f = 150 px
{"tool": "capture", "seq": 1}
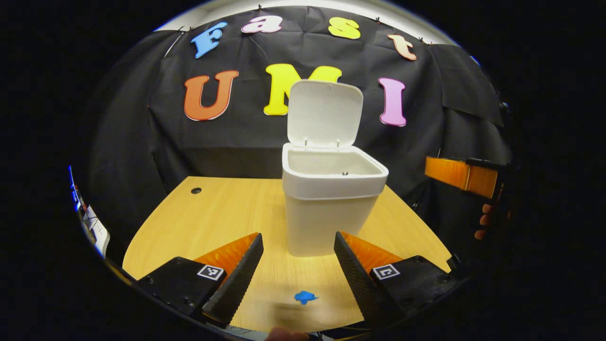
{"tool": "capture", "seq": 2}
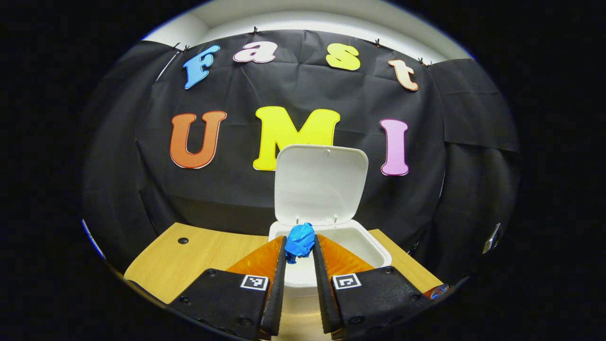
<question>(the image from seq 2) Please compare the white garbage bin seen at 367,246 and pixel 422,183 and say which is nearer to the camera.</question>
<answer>Between the white garbage bin seen at 367,246 and pixel 422,183, the one that comes first in depth is the white garbage bin seen at 367,246.</answer>
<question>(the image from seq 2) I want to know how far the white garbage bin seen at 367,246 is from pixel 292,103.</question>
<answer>Straight-line distance, the white garbage bin seen at 367,246 to pixel 292,103: 61.8 centimeters.</answer>
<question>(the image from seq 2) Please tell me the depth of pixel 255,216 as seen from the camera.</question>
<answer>Pixel 255,216 lies at roughly 58.6 centimeters from the camera.</answer>
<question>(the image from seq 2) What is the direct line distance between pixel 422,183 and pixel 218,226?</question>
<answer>From pixel 422,183 to pixel 218,226 it is 102.2 centimeters.</answer>
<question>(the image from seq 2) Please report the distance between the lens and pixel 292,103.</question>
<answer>The camera depth at pixel 292,103 is 57.6 centimeters.</answer>
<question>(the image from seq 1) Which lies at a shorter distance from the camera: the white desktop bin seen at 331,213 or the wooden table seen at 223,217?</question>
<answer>Measured from the camera, the closer of the white desktop bin seen at 331,213 and the wooden table seen at 223,217 is the white desktop bin.</answer>
